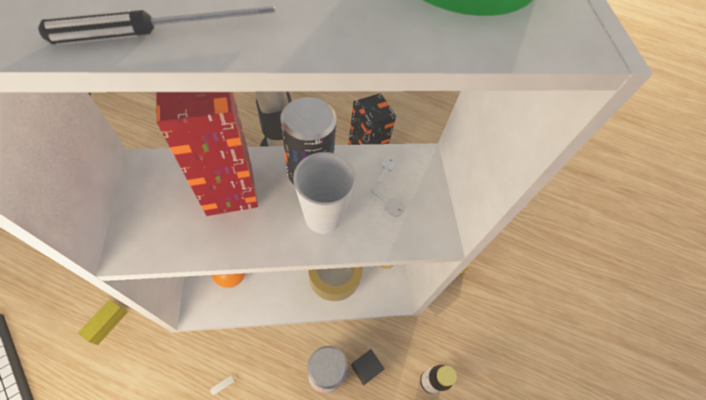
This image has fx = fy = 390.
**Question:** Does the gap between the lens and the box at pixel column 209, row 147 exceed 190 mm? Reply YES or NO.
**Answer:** YES

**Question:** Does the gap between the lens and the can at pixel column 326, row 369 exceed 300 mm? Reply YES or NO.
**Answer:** YES

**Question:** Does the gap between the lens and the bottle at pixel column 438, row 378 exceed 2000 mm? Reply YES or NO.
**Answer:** NO

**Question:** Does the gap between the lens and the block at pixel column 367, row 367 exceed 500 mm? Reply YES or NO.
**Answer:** YES

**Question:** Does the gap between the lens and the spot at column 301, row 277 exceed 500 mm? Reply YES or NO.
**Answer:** YES

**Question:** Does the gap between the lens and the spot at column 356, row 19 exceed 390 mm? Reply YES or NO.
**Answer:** NO

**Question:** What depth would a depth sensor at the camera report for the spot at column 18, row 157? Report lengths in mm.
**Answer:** About 352 mm from the camera.

